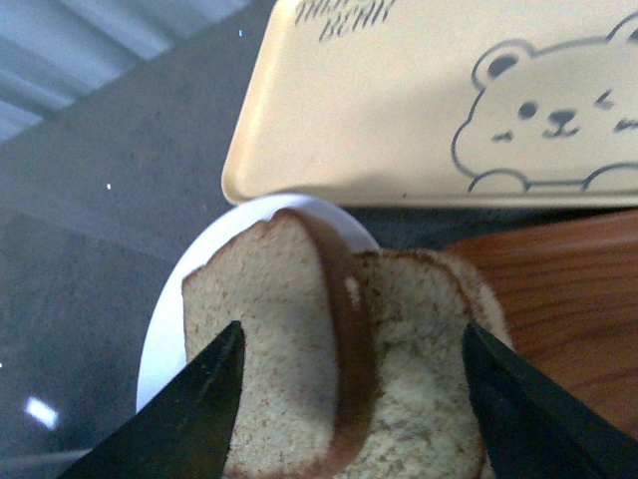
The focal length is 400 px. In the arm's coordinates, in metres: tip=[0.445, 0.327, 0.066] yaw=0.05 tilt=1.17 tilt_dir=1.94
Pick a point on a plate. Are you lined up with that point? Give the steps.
Plate: at (162, 353)
Going straight down, the gripper lands at: (427, 371)
Offset right in the image ≈ -0.201 m
Offset up in the image ≈ 0.044 m
Image right, in the arm's axes = (cos(yaw), sin(yaw)) = (cos(0.05), sin(0.05)) = (0.999, 0.050)
Image up, in the arm's axes = (-sin(yaw), cos(yaw)) = (-0.050, 0.999)
Move = offset right × image right + offset up × image up = -0.201 × (0.999, 0.050) + 0.044 × (-0.050, 0.999) = (-0.203, 0.034) m
Goal = tip + move = (0.445, 0.327) + (-0.203, 0.034) = (0.242, 0.361) m
Distance to move = √((-0.203)² + 0.034²) = 0.206 m
Lined up (within 0.02 m)? 0.206 ≥ 0.02, so no
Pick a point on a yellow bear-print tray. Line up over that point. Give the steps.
Yellow bear-print tray: at (382, 102)
Going straight down, the gripper lands at: (427, 371)
Offset right in the image ≈ -0.020 m
Offset up in the image ≈ 0.182 m
Image right, in the arm's axes = (cos(yaw), sin(yaw)) = (cos(0.05), sin(0.05)) = (0.999, 0.050)
Image up, in the arm's axes = (-sin(yaw), cos(yaw)) = (-0.050, 0.999)
Move = offset right × image right + offset up × image up = -0.020 × (0.999, 0.050) + 0.182 × (-0.050, 0.999) = (-0.029, 0.181) m
Goal = tip + move = (0.445, 0.327) + (-0.029, 0.181) = (0.416, 0.508) m
Distance to move = √((-0.029)² + 0.181²) = 0.183 m
Lined up before moving (within 0.02 m)? 0.183 ≥ 0.02, so no
